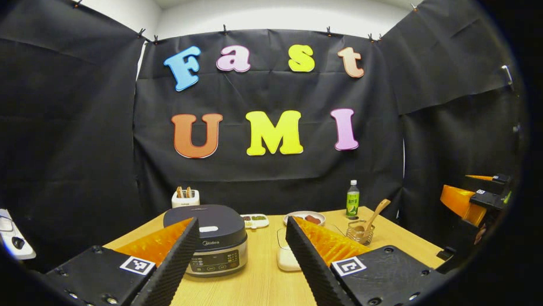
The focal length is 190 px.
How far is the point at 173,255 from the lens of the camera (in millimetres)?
83

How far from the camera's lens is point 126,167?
93.2 centimetres

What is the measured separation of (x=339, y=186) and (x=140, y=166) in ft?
4.41

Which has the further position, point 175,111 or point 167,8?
point 167,8

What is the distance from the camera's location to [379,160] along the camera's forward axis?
3.895 ft

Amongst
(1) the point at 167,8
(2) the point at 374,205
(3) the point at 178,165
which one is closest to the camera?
(3) the point at 178,165

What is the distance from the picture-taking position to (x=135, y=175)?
3.268 feet

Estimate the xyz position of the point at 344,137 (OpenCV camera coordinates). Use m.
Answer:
(0.491, -0.110, 1.196)

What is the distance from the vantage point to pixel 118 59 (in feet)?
2.55

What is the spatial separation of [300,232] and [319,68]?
133.6 cm

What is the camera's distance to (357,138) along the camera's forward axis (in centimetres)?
119.8

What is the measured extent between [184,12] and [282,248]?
97.28 inches

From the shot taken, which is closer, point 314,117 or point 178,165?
point 178,165

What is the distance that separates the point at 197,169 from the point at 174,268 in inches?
43.37

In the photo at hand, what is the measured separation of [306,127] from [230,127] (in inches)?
19.58

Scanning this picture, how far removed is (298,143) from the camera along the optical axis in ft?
4.00

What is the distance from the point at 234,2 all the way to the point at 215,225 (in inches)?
82.47

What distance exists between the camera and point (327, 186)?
1.21 metres

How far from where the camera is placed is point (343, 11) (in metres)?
1.23

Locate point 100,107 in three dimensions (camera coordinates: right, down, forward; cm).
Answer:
(-100.0, -28.4, 73.2)

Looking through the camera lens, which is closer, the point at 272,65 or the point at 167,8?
the point at 272,65

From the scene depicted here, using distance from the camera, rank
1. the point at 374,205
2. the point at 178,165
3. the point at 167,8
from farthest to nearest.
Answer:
1. the point at 167,8
2. the point at 374,205
3. the point at 178,165

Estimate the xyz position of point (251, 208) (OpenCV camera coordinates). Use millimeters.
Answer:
(-123, 404, 1161)
